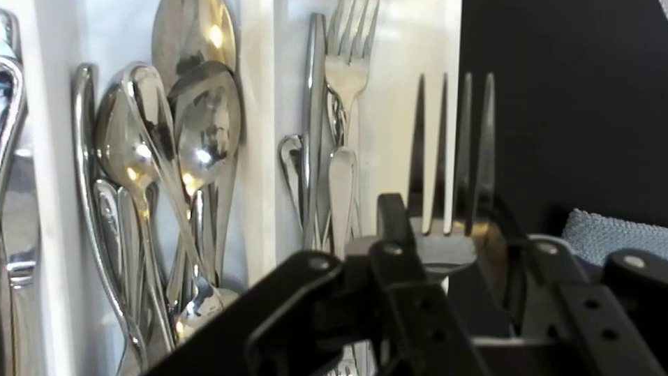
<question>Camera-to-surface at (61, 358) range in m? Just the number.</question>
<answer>0.227</answer>
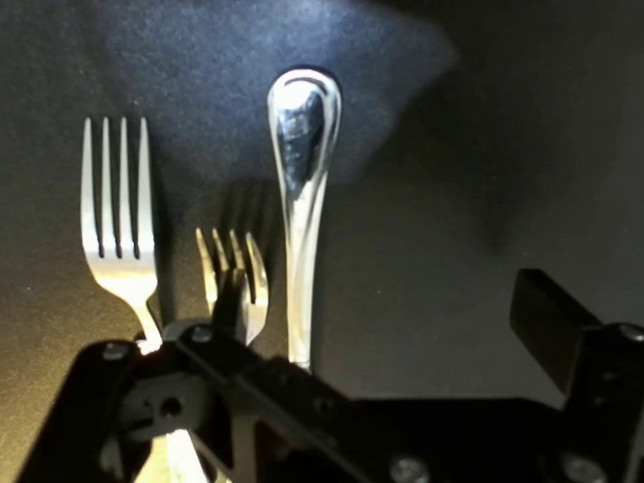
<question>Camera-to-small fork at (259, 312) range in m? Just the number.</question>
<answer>0.196</answer>
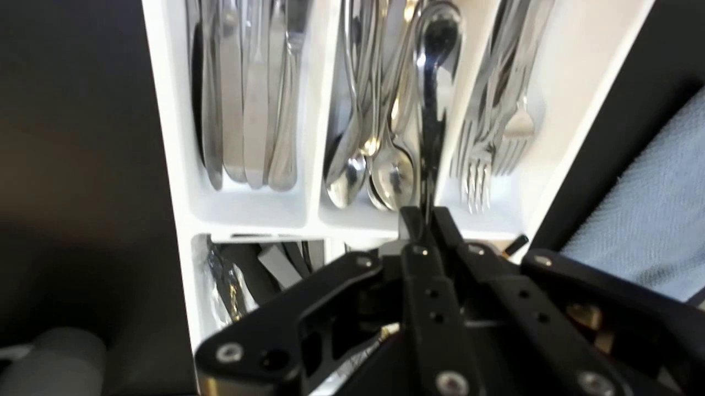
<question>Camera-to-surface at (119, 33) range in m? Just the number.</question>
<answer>0.254</answer>
